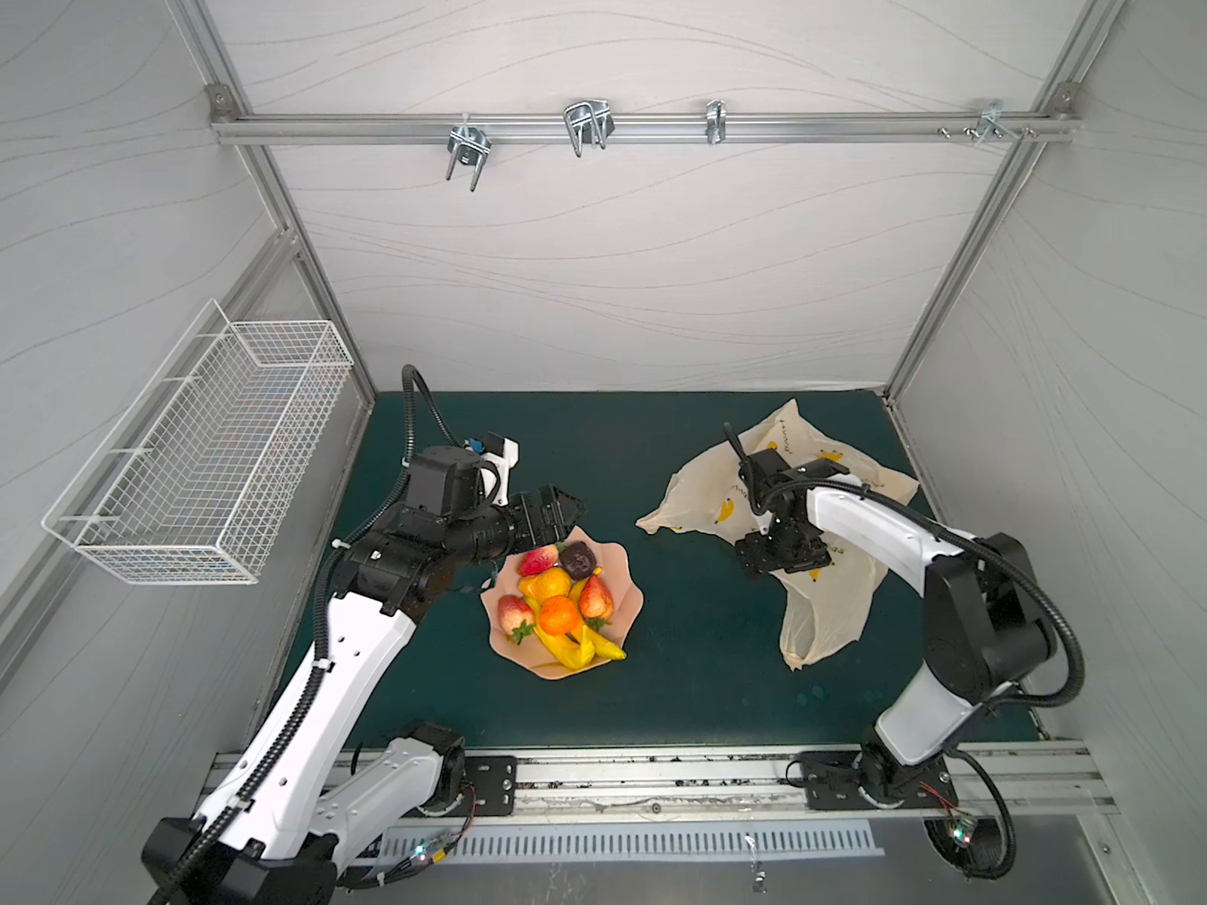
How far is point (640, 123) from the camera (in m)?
0.804
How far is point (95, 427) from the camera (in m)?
0.609
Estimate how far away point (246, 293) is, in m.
0.821
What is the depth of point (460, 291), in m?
1.064
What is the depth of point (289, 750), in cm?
40.0
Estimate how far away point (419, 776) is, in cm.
60.6
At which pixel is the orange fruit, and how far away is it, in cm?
(558, 615), 83.0 cm
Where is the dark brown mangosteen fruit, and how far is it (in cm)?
(578, 560), 89.6 cm
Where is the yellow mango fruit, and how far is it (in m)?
(554, 583), 0.879 m
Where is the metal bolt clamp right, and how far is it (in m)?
(989, 124), 0.791 m
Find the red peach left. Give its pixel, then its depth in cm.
(516, 616), 83.9 cm
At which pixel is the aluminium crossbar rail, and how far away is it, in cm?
(626, 126), 80.8 cm
